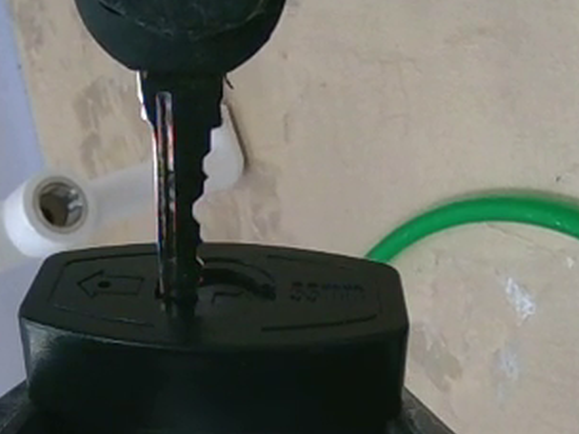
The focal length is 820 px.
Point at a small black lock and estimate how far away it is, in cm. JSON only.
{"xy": [223, 404], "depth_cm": 11.3}
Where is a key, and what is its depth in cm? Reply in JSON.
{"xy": [179, 96], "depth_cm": 10.4}
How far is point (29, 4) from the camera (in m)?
0.640
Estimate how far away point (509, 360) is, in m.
0.399
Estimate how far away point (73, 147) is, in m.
0.656
